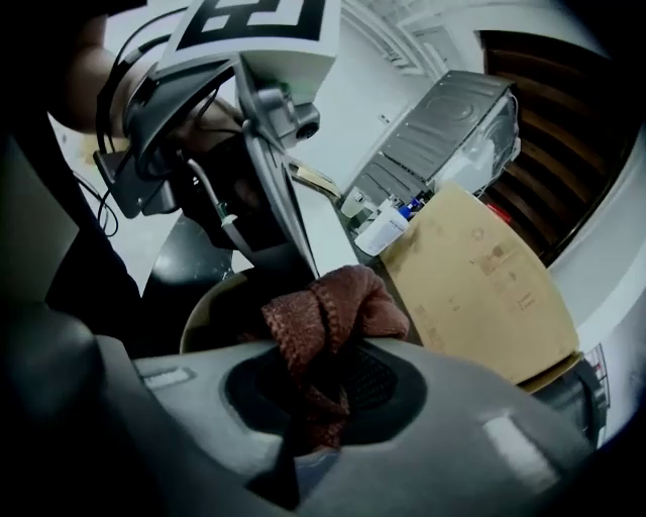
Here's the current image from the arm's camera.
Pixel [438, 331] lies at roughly 31.7 cm from the camera.
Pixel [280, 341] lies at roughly 7.7 cm from the camera.
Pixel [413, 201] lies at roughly 35.3 cm from the camera.
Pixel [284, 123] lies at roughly 6.6 cm from the camera.
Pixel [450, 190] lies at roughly 32.9 cm from the camera.
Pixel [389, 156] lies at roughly 81.9 cm from the camera.
